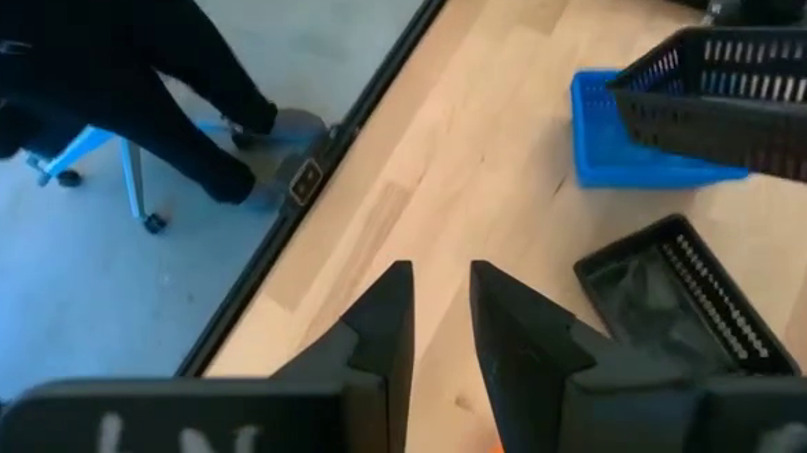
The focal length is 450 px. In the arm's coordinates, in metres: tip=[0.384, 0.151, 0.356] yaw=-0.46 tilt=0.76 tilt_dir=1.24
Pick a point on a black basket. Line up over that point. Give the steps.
Black basket: pixel (726, 89)
Where the gripper would land: (447, 363)
Error right in the image ≈ 0.214 m
Error up in the image ≈ 0.177 m
Image right, in the arm's axes = (cos(yaw), sin(yaw)) = (cos(-0.46), sin(-0.46)) = (0.896, -0.444)
Image up, in the arm's axes = (-sin(yaw), cos(yaw)) = (0.444, 0.896)
Move = error right * image right + error up * image up = 0.214 * (0.896, -0.444) + 0.177 * (0.444, 0.896) = (0.270, 0.064) m
Goal = tip + move = (0.384, 0.151) + (0.270, 0.064) = (0.654, 0.215) m
Distance to move = sqrt(0.270^2 + 0.064^2) = 0.277 m
Lined up before the move (within 0.02 m)? 0.277 >= 0.02, so no
